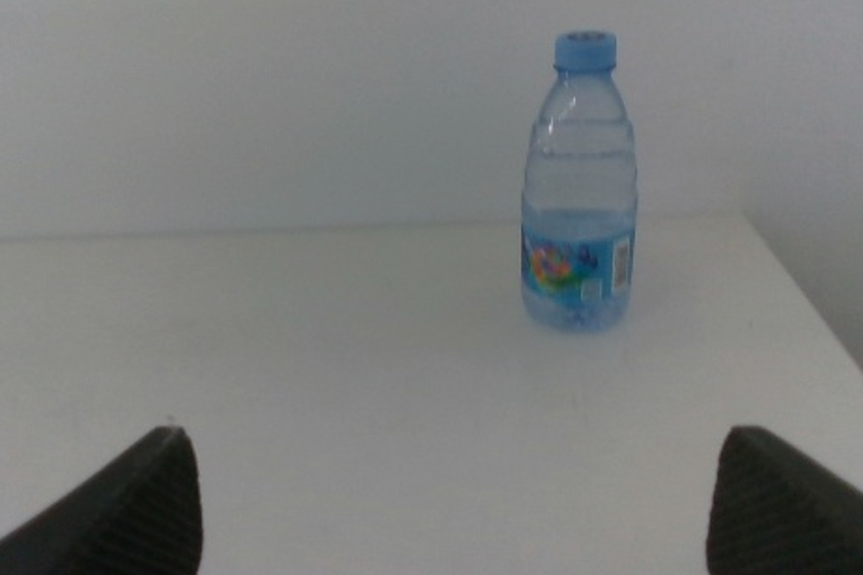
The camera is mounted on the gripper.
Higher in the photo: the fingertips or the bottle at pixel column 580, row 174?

the bottle at pixel column 580, row 174

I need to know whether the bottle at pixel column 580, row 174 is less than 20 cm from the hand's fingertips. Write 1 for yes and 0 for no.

0

